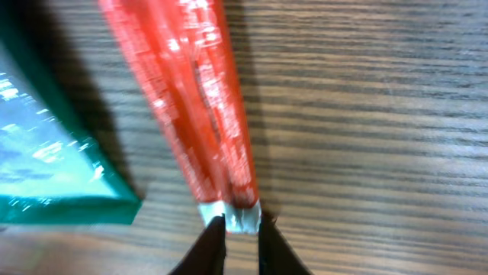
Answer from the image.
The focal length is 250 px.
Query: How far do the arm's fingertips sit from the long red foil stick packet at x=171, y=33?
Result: 7.1 cm
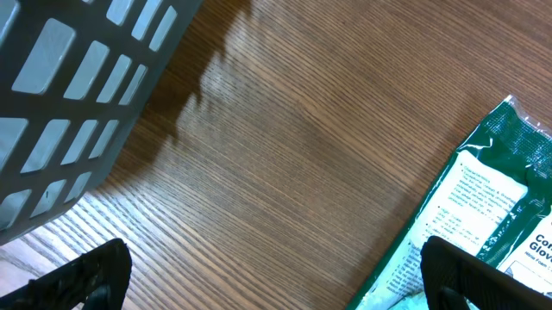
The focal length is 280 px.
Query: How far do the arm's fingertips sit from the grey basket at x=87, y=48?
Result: 12.1 cm
